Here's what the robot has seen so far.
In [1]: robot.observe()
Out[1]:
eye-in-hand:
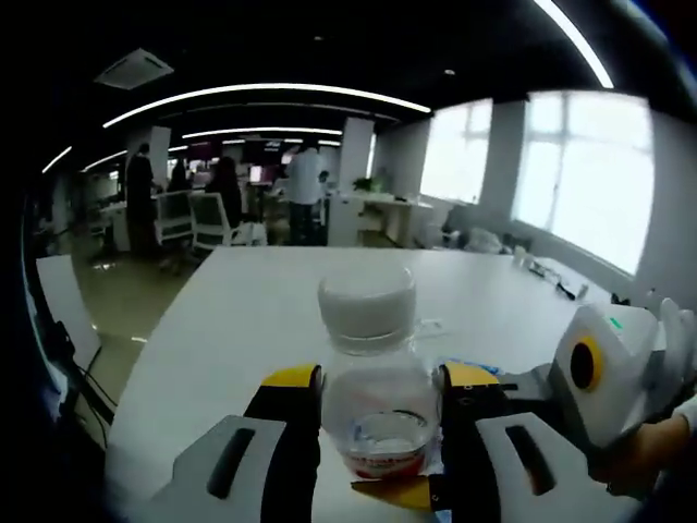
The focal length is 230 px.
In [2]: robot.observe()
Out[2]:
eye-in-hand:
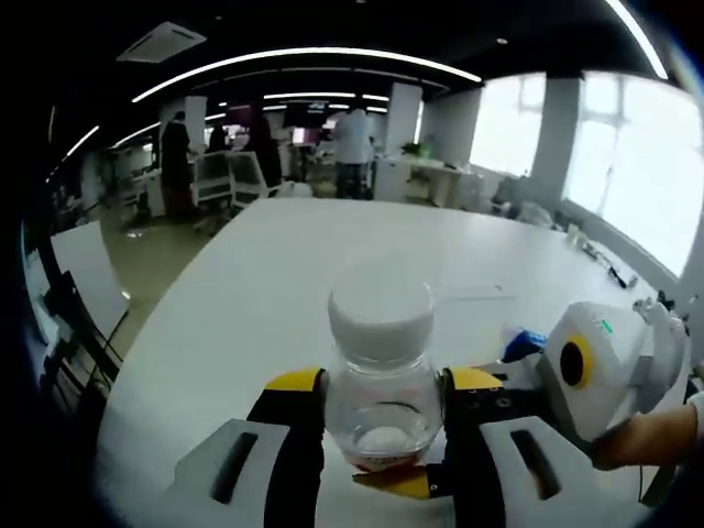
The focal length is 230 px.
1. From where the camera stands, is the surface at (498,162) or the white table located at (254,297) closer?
the white table located at (254,297)
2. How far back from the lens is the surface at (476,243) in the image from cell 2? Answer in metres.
about 0.68 meters
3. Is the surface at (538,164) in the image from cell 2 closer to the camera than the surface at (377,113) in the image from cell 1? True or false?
true
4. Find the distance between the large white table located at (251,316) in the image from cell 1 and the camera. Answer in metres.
about 0.48 meters
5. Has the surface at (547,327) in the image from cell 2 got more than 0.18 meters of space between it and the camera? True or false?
true
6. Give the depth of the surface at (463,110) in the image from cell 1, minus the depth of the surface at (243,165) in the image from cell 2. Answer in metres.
1.43 meters
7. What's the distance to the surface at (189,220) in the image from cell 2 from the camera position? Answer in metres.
about 2.37 meters
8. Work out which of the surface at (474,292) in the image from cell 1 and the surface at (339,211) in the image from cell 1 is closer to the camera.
the surface at (474,292) in the image from cell 1
